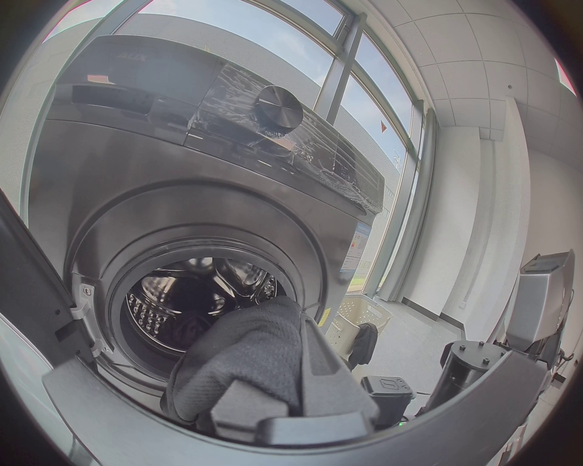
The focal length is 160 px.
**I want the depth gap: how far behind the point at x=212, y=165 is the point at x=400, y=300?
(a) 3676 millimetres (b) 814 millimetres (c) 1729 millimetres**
(c) 1729 millimetres

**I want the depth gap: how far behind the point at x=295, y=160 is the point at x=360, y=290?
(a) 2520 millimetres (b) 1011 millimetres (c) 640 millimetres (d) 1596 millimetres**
(d) 1596 millimetres

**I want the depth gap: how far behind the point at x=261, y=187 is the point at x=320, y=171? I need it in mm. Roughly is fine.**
29 millimetres

